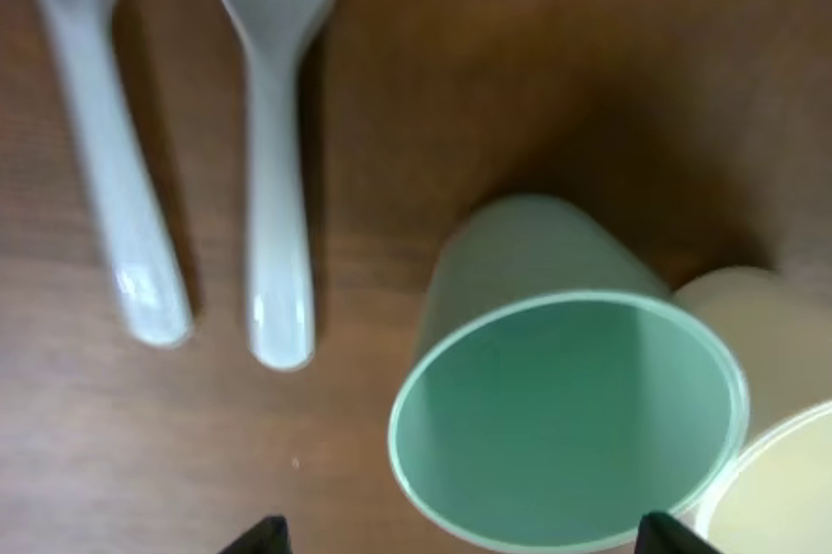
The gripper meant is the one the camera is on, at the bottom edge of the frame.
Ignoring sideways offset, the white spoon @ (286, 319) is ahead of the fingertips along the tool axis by 4.5 inches.
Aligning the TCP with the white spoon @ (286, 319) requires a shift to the left.
